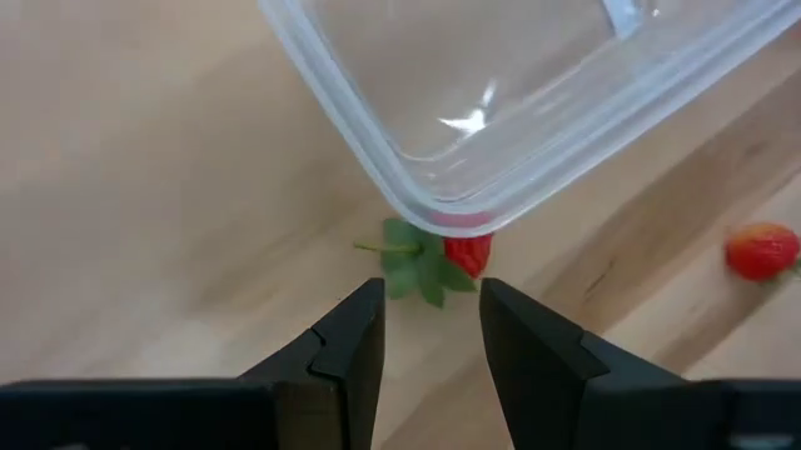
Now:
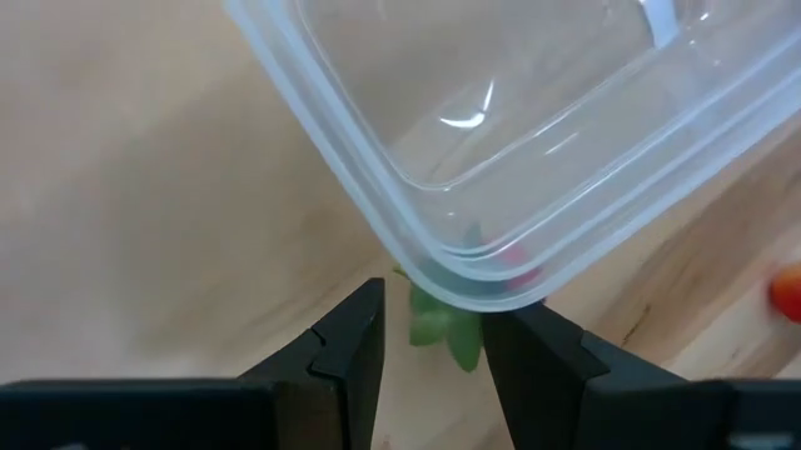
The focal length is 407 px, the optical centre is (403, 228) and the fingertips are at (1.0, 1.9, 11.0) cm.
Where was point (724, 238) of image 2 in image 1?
[682, 202]
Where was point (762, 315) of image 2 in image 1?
[720, 274]
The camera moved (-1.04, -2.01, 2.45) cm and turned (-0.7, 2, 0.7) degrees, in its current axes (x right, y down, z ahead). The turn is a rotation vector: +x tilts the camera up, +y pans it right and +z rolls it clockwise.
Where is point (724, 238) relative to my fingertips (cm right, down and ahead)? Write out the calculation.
Match in image 1: (682, 202)
Lens distortion: small
Corrected for the turn = (682, 202) rotated by (0.7, -2, -0.7) degrees = (661, 194)
Shift in x = 661 − 724 = -63 px
Pixels from centre = 661 − 403 = 258 px
Depth = (focal length × move right − pixels from centre × move ahead) ÷ shift = (407 × (-1.04) − 258 × 2.45) ÷ (-63) = (-423.28 − 632.1) ÷ (-63) = -1055.38 ÷ (-63) = 16.8 cm
Right of the camera ≈ 13.4 cm
Down from the camera ≈ 0.4 cm
From the fingertips = (right, down, depth) − fingertips = (13.4, 0.4, 16.8) − (1.0, 1.9, 11.0) = (12.4, -1.5, 5.8) cm
Is that point where the fingertips would close? no
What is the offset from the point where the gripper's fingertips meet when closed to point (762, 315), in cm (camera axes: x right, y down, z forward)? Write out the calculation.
Match in image 1: (720, 274)
Lens distortion: small
Corrected for the turn = (720, 274) rotated by (0.7, -2, -0.7) degrees = (698, 264)
Shift in x = 698 − 762 = -64 px
Pixels from centre = 698 − 403 = 295 px
Depth = (focal length × move right − pixels from centre × move ahead) ÷ shift = (407 × (-1.04) − 295 × 2.45) ÷ (-64) = (-423.28 − 722.75) ÷ (-64) = -1146.03 ÷ (-64) = 17.9 cm
Right of the camera ≈ 16.0 cm
Down from the camera ≈ 3.9 cm
From the fingertips = (right, down, depth) − fingertips = (16.0, 3.9, 17.9) − (1.0, 1.9, 11.0) = (15.0, 2.0, 6.9) cm
Is that point where the fingertips would close? no
